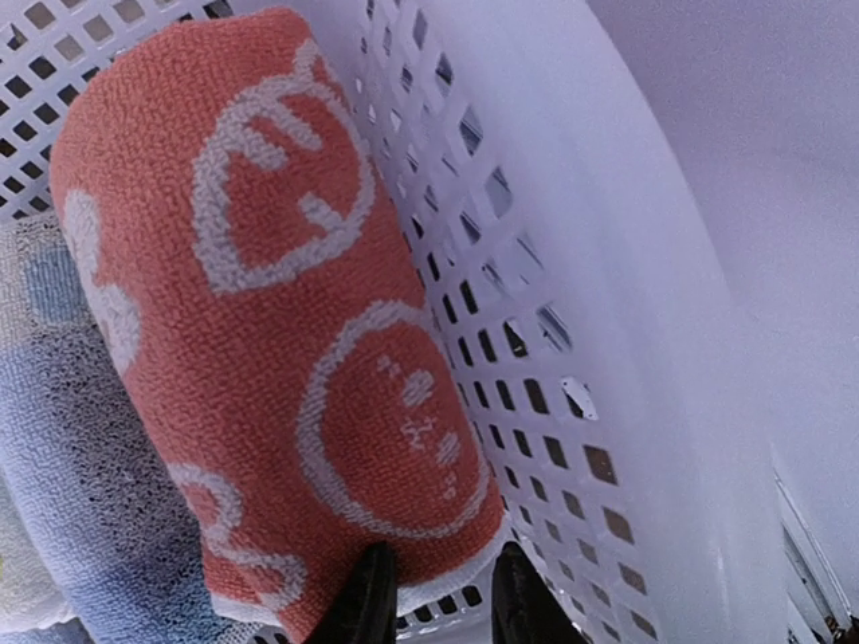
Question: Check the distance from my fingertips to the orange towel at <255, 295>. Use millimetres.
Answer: 69 millimetres

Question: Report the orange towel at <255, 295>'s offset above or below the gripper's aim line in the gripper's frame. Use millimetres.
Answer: up by 61 millimetres

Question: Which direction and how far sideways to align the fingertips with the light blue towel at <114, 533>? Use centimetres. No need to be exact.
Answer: left by 8 centimetres

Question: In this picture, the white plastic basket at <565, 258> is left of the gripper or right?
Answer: right

